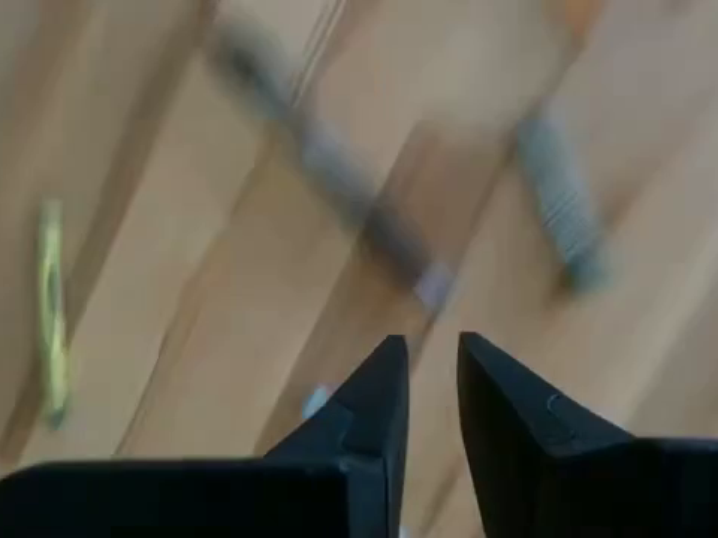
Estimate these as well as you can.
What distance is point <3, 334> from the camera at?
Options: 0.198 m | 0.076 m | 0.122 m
0.198 m
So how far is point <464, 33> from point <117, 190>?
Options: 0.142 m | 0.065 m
0.142 m
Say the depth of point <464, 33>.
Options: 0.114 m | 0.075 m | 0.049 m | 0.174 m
0.174 m
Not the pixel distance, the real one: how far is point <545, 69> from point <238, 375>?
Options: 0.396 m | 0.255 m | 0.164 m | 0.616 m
0.164 m
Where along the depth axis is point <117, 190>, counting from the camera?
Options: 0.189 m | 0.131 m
0.189 m
